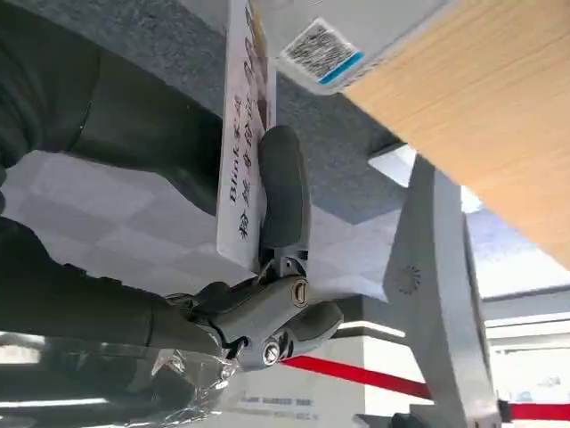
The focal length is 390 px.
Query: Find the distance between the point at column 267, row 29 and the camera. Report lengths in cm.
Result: 15
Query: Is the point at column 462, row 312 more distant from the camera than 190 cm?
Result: No.
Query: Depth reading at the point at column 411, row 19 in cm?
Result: 14
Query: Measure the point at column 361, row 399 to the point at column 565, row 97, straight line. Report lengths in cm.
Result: 309
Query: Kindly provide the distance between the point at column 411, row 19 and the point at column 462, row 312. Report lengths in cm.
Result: 124
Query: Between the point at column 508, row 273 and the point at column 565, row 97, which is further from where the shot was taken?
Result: point at column 508, row 273
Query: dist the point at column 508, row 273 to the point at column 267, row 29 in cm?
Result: 304
